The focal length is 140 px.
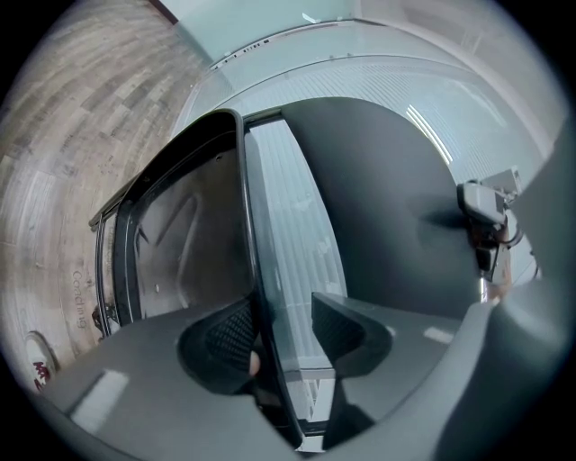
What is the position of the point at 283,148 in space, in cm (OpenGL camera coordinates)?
(-1.0, 23.2, -34.6)

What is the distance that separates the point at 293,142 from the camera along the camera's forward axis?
1.108 ft

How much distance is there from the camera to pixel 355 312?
64mm

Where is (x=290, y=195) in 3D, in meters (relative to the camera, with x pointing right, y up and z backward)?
(0.009, 0.083, -0.319)

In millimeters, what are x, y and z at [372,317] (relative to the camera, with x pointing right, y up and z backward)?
(43, -44, -55)

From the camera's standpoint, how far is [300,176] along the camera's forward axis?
0.319 metres

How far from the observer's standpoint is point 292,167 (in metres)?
0.329

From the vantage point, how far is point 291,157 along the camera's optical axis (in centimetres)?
33.5

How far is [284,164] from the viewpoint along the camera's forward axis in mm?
338

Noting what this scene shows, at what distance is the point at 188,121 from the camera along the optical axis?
61.1cm

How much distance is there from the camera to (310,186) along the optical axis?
307mm

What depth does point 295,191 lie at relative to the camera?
0.316 m
